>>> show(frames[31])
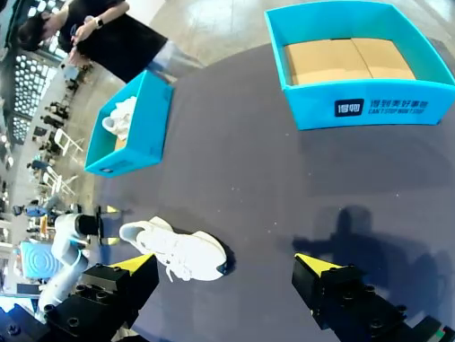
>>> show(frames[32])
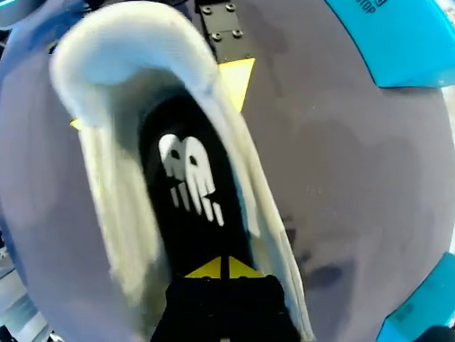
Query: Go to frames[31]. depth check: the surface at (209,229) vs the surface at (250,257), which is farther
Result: the surface at (209,229)
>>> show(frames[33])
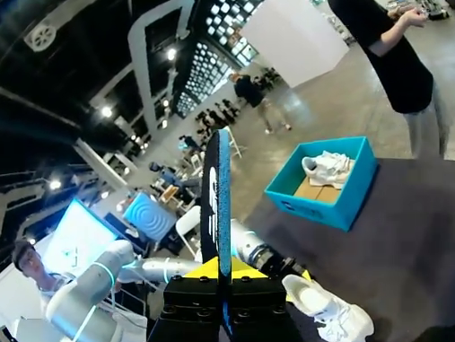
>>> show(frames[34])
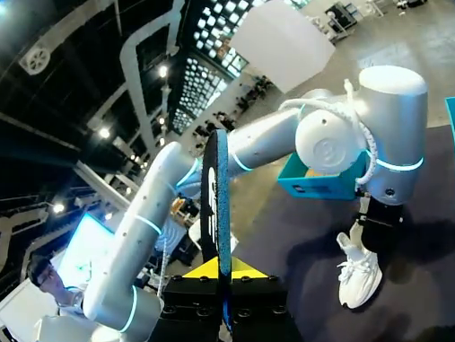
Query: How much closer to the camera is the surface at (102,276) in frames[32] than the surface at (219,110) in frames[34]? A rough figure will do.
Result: 732 cm
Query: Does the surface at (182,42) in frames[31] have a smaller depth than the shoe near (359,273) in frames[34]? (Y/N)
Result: N
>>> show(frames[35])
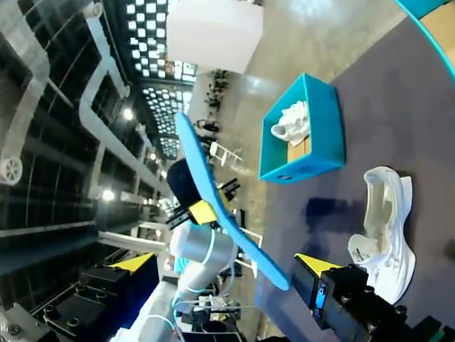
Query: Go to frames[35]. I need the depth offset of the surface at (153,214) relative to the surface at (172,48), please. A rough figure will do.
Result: 232 cm
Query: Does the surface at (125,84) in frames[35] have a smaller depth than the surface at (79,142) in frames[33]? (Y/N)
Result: N
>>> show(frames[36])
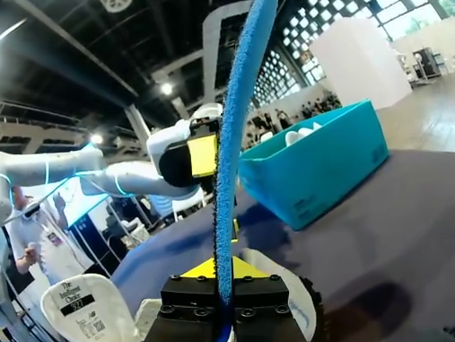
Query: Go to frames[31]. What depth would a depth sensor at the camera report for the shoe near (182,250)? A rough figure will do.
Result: 35 cm
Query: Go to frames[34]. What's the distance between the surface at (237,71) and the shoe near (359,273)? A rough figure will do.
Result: 769 cm
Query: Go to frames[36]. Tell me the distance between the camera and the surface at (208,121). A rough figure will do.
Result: 21 cm
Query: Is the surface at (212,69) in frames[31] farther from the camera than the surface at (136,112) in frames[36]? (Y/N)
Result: N
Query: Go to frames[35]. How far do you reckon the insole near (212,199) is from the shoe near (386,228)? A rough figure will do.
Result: 37 cm
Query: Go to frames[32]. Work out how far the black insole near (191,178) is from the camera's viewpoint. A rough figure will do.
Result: 11 cm
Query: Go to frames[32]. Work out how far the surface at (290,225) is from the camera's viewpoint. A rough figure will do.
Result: 16 cm
